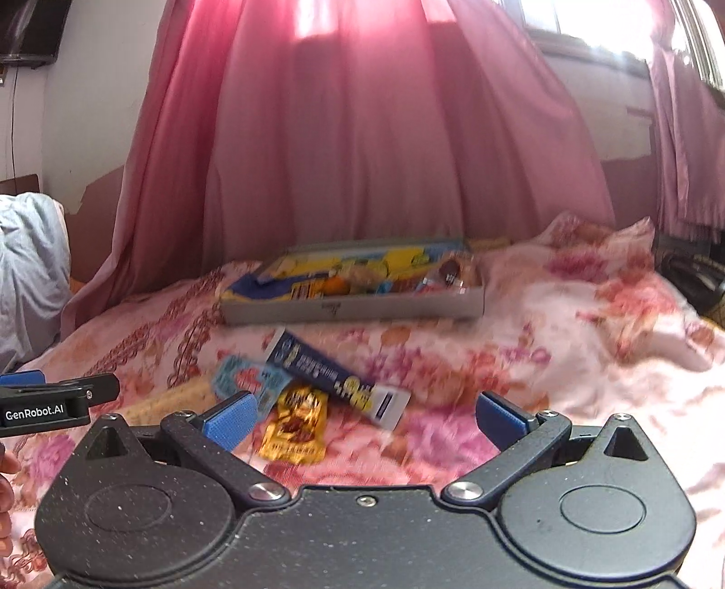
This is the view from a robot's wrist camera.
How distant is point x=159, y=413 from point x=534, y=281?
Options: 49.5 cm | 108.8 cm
49.5 cm

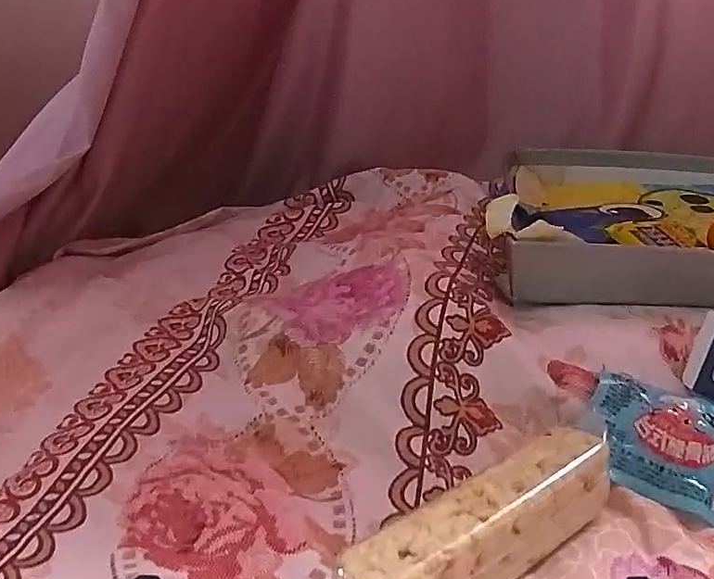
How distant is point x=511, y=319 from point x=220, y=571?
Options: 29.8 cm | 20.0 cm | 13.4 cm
20.0 cm

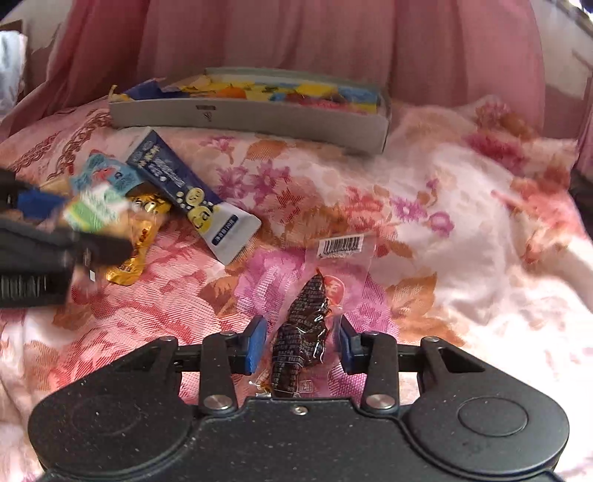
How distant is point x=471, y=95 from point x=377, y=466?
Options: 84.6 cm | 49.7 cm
49.7 cm

